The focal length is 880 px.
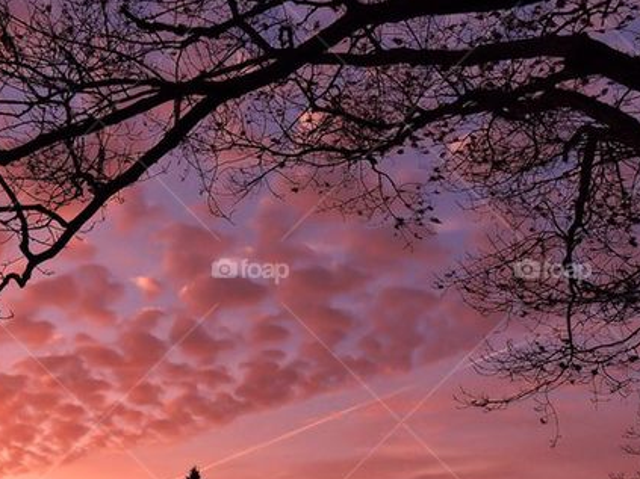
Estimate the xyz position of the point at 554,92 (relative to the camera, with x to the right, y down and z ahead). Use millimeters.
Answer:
(1388, -872, 5553)

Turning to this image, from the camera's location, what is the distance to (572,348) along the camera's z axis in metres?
5.98

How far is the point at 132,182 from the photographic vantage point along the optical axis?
474 cm

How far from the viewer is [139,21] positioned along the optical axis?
4.99 metres

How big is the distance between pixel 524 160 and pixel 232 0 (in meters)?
2.64

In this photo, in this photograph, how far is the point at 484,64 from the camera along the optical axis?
540 cm

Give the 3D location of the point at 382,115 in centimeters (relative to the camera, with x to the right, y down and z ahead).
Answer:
(39, -81, 592)

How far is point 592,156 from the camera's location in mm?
6374

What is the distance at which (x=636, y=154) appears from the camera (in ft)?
19.1

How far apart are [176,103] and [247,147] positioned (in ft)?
3.01

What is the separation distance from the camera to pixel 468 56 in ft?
16.4

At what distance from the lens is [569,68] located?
517 cm

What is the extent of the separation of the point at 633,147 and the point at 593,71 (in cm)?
52

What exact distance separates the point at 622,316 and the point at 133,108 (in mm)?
3370

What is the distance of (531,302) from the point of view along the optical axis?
20.4 ft

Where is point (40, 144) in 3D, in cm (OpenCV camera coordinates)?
(-148, -50, 454)
